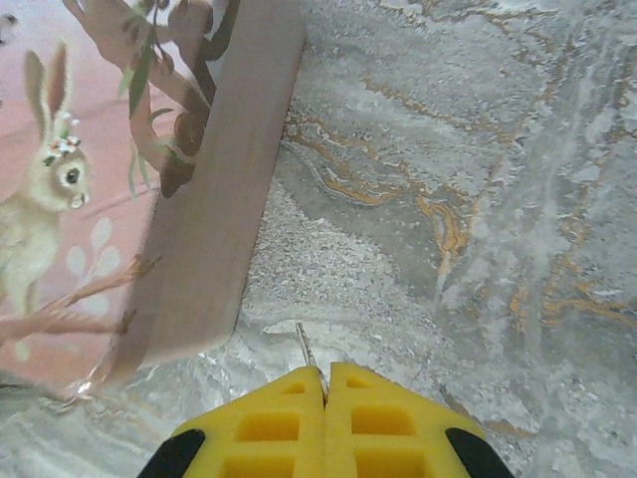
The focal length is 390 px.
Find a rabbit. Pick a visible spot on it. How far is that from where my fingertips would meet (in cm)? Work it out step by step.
Where the fingertips would meet: pixel (324, 386), depth: about 9.3 cm
Rabbit: pixel (54, 188), depth: about 11.1 cm
Forward = object depth - fingertip depth = 11.1 - 9.3 = 1.8 cm
Right of the fingertips: about -7.8 cm
Down from the fingertips: about -5.0 cm
Distance = sqrt(forward^2 + right^2 + down^2) = sqrt(1.8^2 + (-7.8)^2 + (-5.0)^2) = 9.4 cm
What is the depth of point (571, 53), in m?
0.173
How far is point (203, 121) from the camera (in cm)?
11.7
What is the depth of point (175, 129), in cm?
10.7
